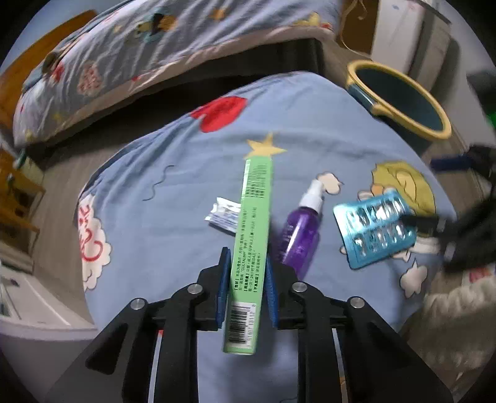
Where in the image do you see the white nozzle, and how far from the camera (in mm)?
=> (x=311, y=198), 179 mm
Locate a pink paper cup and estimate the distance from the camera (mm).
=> I'd need a view that shows the pink paper cup, and this one doesn't.
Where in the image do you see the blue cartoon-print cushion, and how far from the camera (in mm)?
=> (x=186, y=161), 240 mm
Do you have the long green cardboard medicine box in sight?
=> yes
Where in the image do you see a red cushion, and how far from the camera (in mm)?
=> I can't spot any red cushion.
